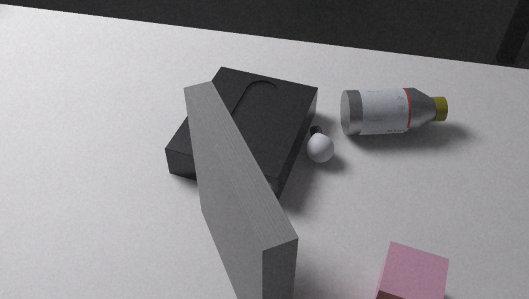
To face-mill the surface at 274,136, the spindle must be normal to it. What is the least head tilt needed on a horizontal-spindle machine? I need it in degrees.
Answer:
90
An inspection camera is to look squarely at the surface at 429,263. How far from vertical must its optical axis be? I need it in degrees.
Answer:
0
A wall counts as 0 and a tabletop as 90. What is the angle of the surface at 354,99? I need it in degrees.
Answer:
77
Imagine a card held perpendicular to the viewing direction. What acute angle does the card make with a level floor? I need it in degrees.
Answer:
44
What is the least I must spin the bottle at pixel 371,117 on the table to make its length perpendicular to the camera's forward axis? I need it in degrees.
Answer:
4
